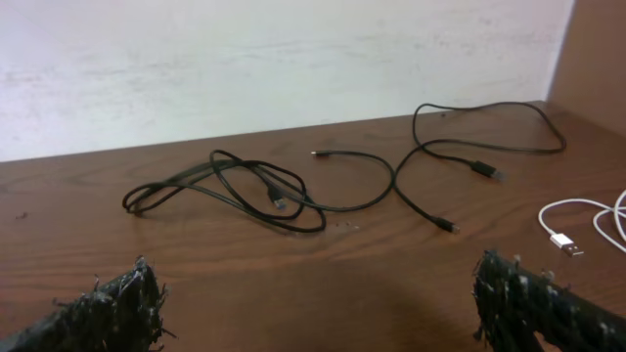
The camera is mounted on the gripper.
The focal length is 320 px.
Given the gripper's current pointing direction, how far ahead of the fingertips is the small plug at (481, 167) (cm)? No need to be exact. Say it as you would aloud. Thirty-three centimetres
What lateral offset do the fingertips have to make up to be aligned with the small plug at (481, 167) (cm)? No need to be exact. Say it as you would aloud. Twenty-three centimetres to the right
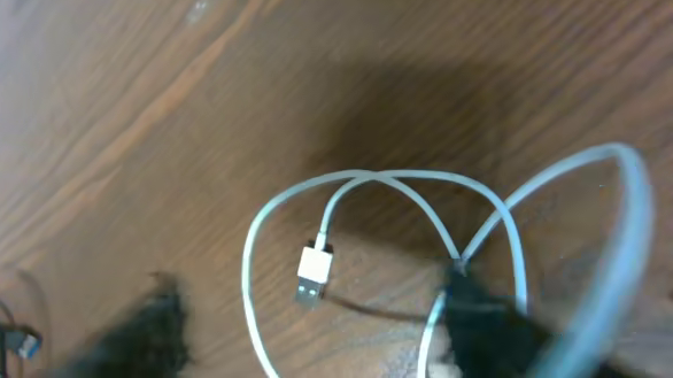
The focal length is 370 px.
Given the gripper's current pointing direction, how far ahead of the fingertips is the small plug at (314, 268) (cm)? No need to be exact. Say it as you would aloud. Seven centimetres
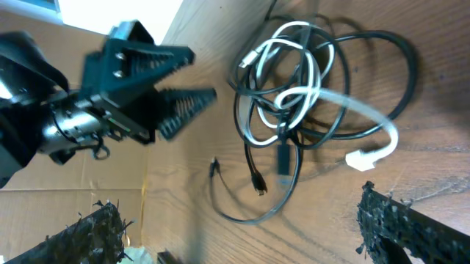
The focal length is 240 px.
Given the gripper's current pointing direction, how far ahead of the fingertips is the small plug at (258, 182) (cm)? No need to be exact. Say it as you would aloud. Sixteen centimetres
